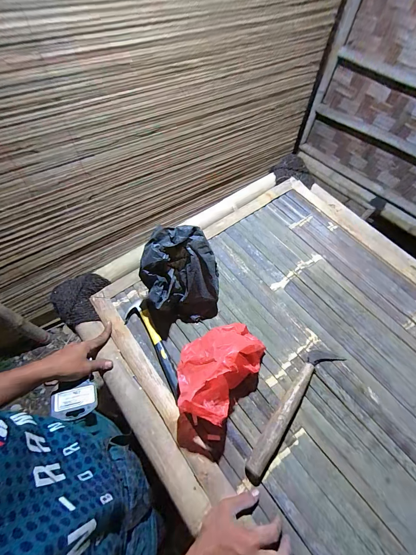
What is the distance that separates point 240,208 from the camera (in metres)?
0.845

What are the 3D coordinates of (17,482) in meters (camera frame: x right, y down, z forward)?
(-0.179, 0.193, 0.235)

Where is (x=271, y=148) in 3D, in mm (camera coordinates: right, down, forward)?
(405, -821, 1588)

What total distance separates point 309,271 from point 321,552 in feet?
1.943

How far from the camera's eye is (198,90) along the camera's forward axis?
3.483 ft

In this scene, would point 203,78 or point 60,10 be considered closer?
point 60,10

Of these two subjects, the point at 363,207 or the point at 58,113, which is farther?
the point at 363,207

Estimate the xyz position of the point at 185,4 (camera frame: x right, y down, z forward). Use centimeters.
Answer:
(-7.4, -91.2, 83.3)

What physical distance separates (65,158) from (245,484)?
1095 mm

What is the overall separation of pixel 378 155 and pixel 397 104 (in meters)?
0.267

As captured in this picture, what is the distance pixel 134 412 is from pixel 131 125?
965 millimetres

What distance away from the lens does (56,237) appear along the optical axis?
1.112m

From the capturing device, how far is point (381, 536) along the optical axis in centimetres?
44.6

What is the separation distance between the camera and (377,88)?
55.82 inches

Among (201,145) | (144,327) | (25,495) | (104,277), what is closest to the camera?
(25,495)

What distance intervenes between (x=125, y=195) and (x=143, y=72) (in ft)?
1.561

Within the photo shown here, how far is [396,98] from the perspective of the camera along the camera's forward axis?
4.571 ft

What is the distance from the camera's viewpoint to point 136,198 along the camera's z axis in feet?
4.024

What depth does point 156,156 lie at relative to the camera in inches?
44.36

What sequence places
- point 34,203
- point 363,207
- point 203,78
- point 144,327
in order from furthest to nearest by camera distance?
point 363,207, point 203,78, point 34,203, point 144,327

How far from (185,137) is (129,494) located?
1263 mm

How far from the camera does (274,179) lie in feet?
2.965

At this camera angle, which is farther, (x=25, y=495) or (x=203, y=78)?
(x=203, y=78)
